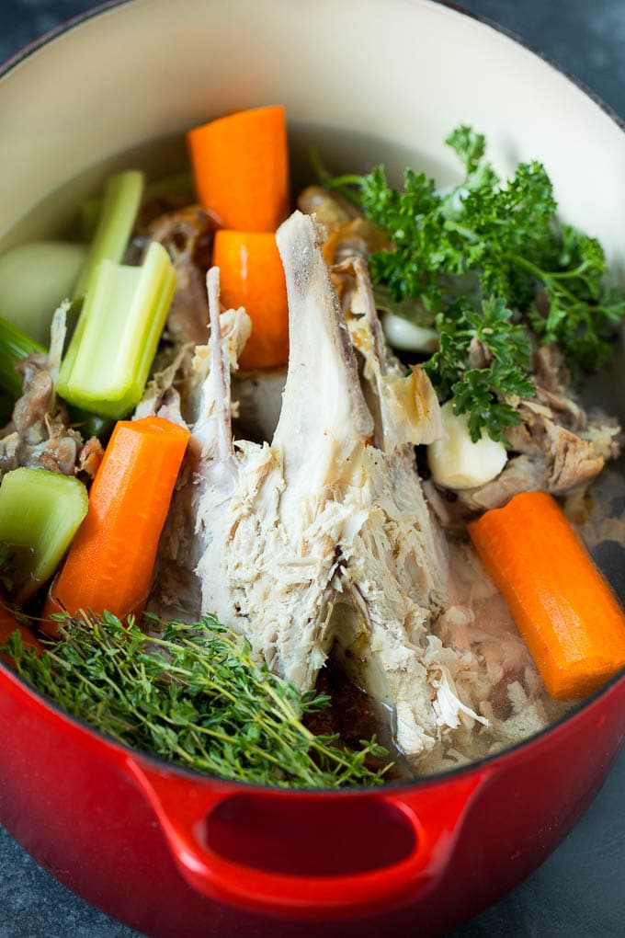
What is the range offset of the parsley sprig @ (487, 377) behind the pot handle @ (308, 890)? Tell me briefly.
13.9 centimeters, approximately.
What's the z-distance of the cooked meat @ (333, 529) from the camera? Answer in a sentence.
That's 47.9 centimeters.
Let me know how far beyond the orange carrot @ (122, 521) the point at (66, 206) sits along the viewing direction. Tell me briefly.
9.2 centimeters more distance.
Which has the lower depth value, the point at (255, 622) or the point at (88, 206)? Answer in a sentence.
That's the point at (255, 622).
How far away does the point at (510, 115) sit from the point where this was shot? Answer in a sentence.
The depth is 57.5 centimeters.
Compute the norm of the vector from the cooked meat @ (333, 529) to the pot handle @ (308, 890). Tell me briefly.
12.1 centimeters
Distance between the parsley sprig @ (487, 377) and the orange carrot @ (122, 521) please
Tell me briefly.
Estimated: 13.5 centimeters.
